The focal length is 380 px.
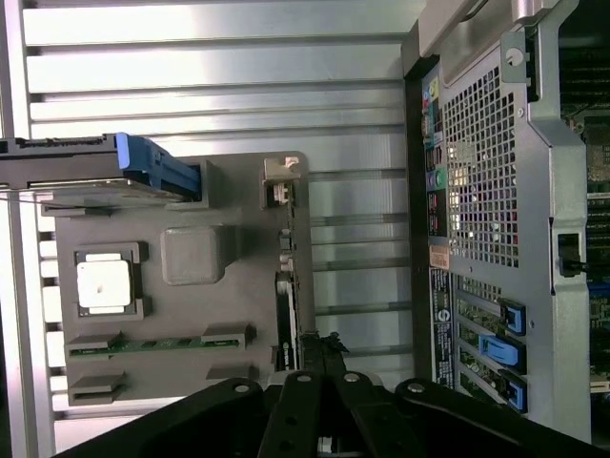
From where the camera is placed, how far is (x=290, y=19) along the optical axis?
0.328 m

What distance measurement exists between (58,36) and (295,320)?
1.046ft

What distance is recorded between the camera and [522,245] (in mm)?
189

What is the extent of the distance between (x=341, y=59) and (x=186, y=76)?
0.137m

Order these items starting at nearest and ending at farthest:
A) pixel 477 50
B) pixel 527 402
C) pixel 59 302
pixel 527 402 → pixel 477 50 → pixel 59 302

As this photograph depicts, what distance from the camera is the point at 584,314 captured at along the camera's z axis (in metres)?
0.169

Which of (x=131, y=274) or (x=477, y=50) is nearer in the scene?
(x=477, y=50)

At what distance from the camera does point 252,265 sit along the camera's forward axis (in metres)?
0.327

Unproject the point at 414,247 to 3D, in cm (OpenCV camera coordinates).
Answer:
(9.4, 1.2, 31.9)

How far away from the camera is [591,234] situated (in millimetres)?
320

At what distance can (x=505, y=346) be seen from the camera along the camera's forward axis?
0.658 ft

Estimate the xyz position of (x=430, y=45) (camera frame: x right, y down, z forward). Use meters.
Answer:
(0.089, -0.133, 0.263)

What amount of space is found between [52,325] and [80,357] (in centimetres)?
5.9

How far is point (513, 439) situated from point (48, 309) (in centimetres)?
36.9

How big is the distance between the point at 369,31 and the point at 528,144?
0.681 feet

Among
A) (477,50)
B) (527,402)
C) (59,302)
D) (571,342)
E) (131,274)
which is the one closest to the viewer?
(571,342)

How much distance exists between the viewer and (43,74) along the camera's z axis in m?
0.325

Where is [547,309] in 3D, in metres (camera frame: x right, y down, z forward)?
(0.113, 0.035, 0.173)

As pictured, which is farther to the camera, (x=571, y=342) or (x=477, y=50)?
(x=477, y=50)

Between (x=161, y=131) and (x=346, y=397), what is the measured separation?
0.300m

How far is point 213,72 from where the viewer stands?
32.8 centimetres

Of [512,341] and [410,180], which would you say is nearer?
[512,341]

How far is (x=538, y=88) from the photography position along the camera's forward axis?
18.2 centimetres
